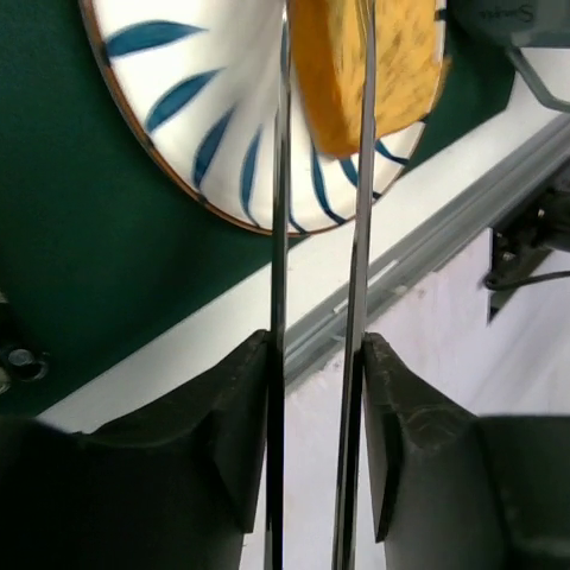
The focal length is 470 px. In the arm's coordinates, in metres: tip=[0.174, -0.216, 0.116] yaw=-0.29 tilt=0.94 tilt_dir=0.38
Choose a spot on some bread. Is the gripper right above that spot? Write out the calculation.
Bread: pixel (325, 38)
Spot straight below the gripper: (170, 276)
Error right in the picture ~ 0.066 m
Error up in the picture ~ 0.099 m
Picture right, in the arm's axes = (cos(yaw), sin(yaw)) = (cos(-0.29), sin(-0.29)) = (0.958, -0.286)
Picture up, in the arm's axes = (-sin(yaw), cos(yaw)) = (0.286, 0.958)
Move = error right * picture right + error up * picture up = 0.066 * (0.958, -0.286) + 0.099 * (0.286, 0.958) = (0.092, 0.076) m
New position = tip + move = (0.174, -0.216) + (0.092, 0.076) = (0.266, -0.140) m
Length of the move = sqrt(0.092**2 + 0.076**2) = 0.119 m
Lined up (within 0.02 m)? 0.119 >= 0.02, so no
